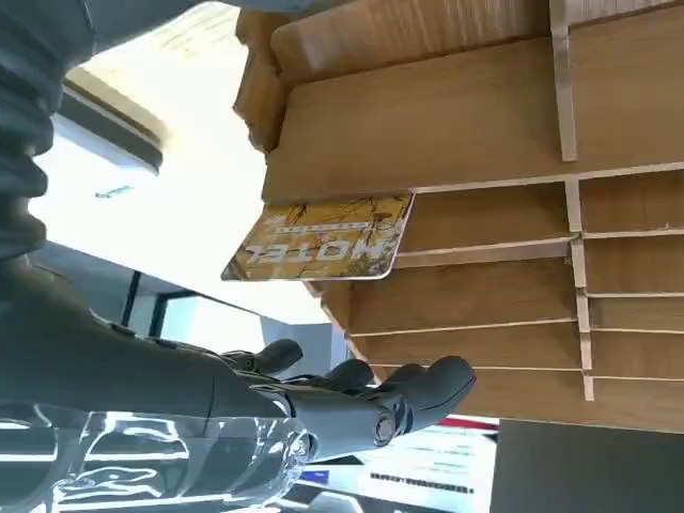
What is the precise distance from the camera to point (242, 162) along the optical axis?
0.971ft

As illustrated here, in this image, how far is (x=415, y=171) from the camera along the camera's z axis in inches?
5.49

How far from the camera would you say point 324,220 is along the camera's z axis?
0.145 meters

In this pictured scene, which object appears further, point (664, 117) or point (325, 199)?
point (325, 199)

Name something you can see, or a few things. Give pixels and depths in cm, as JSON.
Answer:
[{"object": "wooden rack", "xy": [652, 268], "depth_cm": 14.5}]

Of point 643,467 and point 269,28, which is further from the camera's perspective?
point 643,467

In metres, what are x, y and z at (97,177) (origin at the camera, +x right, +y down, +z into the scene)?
(-0.147, -0.048, 0.283)

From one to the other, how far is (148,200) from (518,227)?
297 mm

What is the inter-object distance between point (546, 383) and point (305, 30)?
0.602 feet

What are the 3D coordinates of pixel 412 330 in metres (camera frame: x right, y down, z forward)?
(0.031, 0.032, 0.199)

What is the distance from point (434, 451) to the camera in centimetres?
688.7

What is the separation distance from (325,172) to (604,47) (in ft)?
0.296

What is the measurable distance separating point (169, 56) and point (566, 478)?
30.3 cm

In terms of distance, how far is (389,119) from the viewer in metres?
0.152

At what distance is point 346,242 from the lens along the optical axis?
0.133m

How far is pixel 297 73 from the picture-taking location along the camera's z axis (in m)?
0.178

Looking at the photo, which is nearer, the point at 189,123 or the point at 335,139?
the point at 335,139

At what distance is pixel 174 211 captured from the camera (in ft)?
1.229
